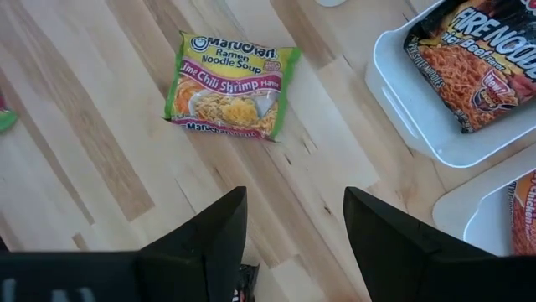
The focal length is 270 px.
Query: If you read the photo like a line of Hebrew text, does the dark packet at [469, 68] come before or after the middle?
Result: before
Query: If the image gets a direction arrow showing which way the green packet at [226, 84] must move to reach the gripper, does it point left or right?
Result: right
Query: To touch the green packet at [226, 84] and then the dark packet at [469, 68], should the gripper travel to the right or left?
Result: right
